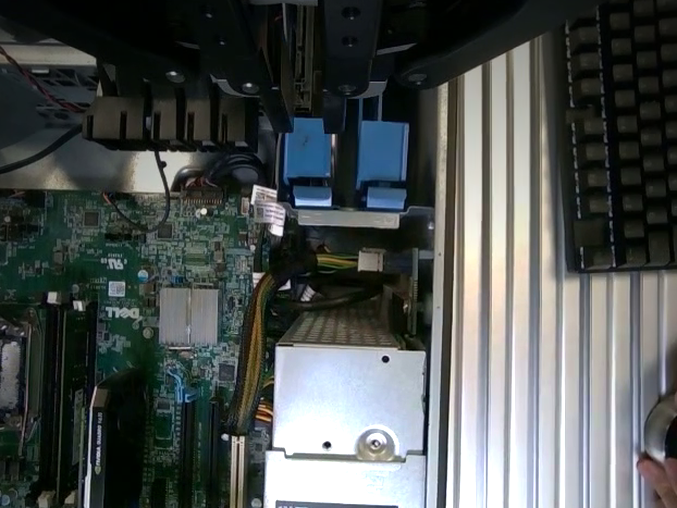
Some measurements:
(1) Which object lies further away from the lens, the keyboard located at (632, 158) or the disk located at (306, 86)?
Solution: keyboard
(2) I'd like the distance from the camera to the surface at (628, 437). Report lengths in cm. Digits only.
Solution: 34.1
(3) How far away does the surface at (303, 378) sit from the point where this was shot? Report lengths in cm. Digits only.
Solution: 17.8
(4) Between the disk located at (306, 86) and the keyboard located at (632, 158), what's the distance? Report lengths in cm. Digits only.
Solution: 25.7
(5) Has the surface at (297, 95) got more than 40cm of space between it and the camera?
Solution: nope
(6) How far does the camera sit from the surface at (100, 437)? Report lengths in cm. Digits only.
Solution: 25.8
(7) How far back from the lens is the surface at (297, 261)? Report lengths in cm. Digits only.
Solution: 25.9
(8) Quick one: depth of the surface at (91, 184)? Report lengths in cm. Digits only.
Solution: 34.4
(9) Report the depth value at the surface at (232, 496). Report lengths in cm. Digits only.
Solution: 31.3
